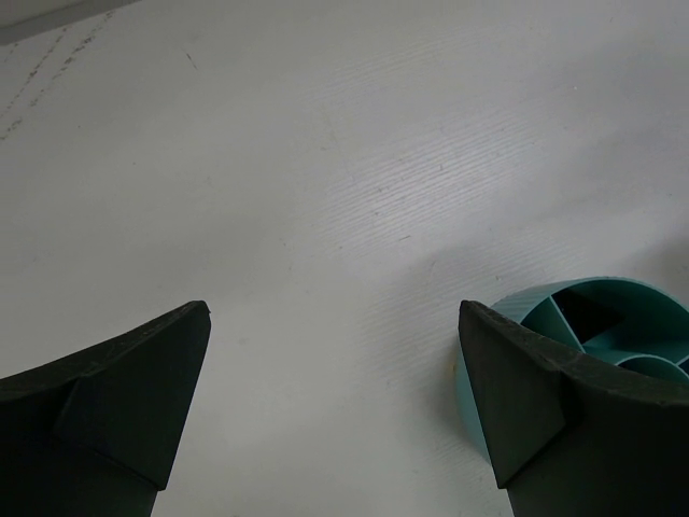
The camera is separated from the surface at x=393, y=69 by 14.0 inches.
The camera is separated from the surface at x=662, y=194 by 14.1 inches.
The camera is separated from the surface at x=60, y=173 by 12.9 inches.
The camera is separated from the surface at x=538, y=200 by 13.8 inches.
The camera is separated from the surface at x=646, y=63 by 14.7 inches.
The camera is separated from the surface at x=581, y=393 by 2.9 inches.
